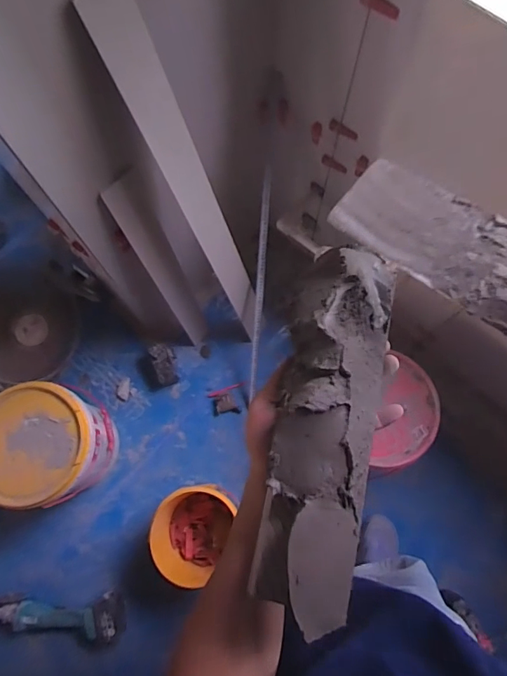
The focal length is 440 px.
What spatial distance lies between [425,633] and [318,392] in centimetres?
24.3

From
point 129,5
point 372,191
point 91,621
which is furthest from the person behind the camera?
point 91,621

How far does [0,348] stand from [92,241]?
0.497 meters

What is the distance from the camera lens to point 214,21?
2.707 feet

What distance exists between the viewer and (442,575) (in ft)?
4.445

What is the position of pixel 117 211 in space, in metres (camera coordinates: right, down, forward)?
(-0.286, -0.266, 0.919)

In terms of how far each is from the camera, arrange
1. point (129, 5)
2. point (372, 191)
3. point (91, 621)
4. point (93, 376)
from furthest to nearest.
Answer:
point (93, 376) → point (91, 621) → point (129, 5) → point (372, 191)

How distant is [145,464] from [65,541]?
311mm

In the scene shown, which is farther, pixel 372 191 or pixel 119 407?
pixel 119 407

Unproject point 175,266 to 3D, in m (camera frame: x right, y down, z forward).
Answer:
(-0.207, -0.190, 1.159)

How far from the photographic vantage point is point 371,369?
0.407 metres

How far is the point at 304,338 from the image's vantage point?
1.304ft

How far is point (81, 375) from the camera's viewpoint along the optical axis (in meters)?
1.545

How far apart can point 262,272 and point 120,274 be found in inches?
15.48

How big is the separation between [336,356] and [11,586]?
1.364 m

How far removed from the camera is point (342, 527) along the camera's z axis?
0.368 metres

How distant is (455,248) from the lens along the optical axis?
375 millimetres

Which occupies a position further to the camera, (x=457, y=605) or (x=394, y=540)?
(x=394, y=540)

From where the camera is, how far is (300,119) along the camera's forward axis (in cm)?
110.0

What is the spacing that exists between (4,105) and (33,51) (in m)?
0.087

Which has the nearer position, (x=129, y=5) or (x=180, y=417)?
(x=129, y=5)

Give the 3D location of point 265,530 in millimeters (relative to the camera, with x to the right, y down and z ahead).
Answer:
(11, 173, 393)

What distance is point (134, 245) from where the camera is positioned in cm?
100.5
